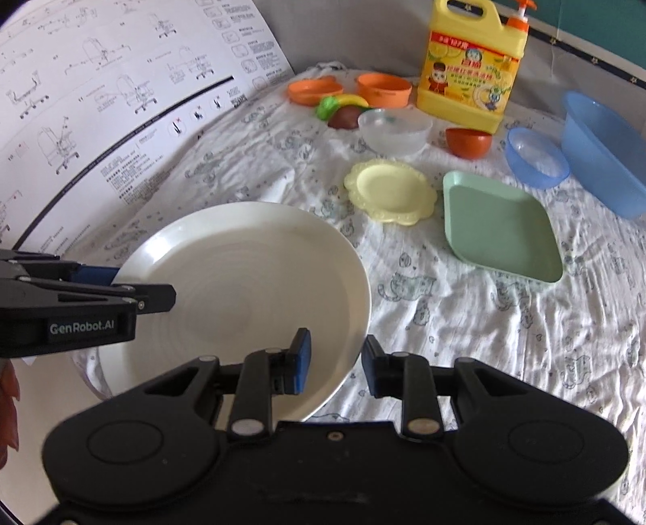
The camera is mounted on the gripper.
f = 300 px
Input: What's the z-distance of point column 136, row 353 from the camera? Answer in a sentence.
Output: In camera coordinates, point column 136, row 353 has a depth of 0.154 m.
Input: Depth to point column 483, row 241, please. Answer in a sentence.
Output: The z-distance from the camera to point column 483, row 241 is 0.278 m.
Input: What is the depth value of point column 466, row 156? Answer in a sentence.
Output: Point column 466, row 156 appears at a camera distance of 0.349 m.
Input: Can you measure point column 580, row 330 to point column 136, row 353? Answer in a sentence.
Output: In the real scene, point column 580, row 330 and point column 136, row 353 are separated by 0.374 m, point to point.
